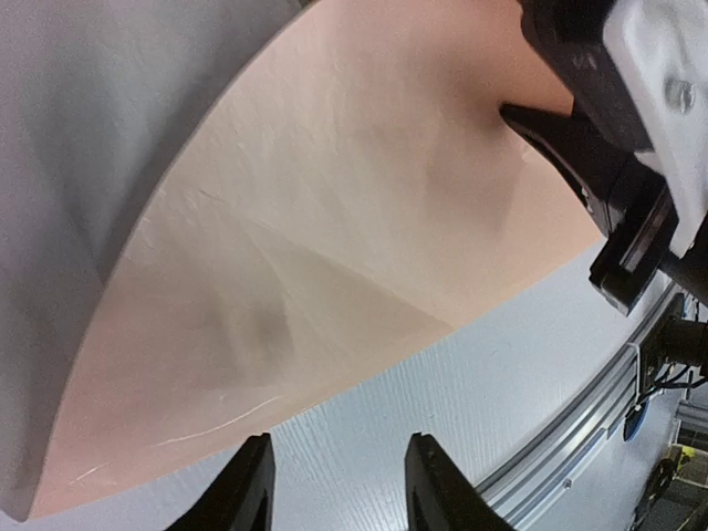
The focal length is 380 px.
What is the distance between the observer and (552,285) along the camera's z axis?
0.907 ft

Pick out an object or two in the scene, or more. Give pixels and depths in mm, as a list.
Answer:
- paper (365,199): 193 mm

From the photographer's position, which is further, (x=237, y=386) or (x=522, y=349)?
(x=522, y=349)

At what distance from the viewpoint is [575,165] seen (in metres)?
0.125

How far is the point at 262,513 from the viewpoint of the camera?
0.079m

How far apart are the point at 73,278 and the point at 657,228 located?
231 millimetres

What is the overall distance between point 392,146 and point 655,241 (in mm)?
134

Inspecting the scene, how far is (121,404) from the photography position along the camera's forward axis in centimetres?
14.7

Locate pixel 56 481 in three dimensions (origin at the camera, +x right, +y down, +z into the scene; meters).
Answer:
(-0.146, 0.113, 0.129)

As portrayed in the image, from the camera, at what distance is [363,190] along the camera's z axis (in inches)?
7.55

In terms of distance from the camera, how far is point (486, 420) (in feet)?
0.819

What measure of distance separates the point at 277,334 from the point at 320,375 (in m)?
0.033

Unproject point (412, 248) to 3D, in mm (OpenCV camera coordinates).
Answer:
(38, -6, 209)

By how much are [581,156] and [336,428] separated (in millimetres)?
181

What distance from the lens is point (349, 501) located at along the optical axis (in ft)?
0.662

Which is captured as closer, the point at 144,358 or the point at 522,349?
the point at 144,358

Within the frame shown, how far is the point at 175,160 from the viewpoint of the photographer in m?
0.156

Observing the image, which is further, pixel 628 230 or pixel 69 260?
pixel 69 260
